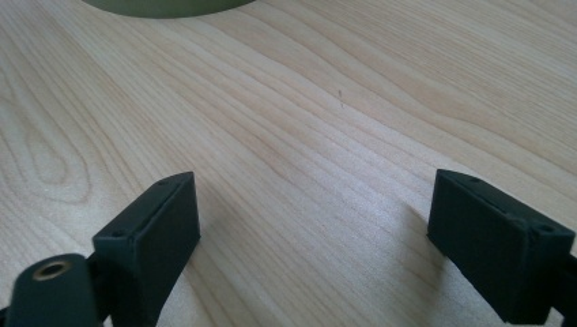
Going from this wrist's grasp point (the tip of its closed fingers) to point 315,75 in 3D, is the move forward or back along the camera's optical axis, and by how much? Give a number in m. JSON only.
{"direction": "forward", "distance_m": 0.024}

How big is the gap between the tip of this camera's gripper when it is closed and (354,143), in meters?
0.023

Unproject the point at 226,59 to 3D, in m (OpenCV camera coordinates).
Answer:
(-0.029, -0.050, 0.142)

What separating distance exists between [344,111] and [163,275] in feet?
0.303

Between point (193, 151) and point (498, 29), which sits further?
point (498, 29)

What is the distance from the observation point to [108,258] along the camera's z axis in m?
0.057

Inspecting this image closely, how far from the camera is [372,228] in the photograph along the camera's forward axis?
0.331 feet

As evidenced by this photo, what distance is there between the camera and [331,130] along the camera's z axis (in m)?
0.121

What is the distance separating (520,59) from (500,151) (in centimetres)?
5.9

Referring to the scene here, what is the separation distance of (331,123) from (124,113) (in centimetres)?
8.8

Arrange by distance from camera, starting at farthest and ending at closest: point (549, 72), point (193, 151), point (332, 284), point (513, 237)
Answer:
point (549, 72) → point (193, 151) → point (332, 284) → point (513, 237)

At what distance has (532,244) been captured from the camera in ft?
0.185

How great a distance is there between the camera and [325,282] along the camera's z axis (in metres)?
0.092

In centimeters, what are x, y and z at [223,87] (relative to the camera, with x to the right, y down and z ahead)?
(-2.9, -3.4, 13.3)

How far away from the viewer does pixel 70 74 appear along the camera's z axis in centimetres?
13.8

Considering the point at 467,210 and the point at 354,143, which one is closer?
the point at 467,210

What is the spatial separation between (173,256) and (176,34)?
0.123m

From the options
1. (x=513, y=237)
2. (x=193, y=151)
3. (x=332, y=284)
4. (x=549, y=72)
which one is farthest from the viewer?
(x=549, y=72)

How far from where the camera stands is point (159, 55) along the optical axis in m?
0.144

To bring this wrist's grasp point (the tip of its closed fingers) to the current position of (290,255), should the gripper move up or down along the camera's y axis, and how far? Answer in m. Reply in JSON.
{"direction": "down", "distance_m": 0.023}

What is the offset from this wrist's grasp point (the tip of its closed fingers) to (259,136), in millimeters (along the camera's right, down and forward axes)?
(-20, -17, 7)

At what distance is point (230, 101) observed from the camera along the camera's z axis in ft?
0.423

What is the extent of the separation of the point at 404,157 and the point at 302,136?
4.0 centimetres

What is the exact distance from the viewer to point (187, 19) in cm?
15.7

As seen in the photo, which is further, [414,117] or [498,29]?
[498,29]

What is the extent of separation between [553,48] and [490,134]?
0.070m

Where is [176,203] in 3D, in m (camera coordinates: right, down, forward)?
(-0.028, 0.010, 0.073)
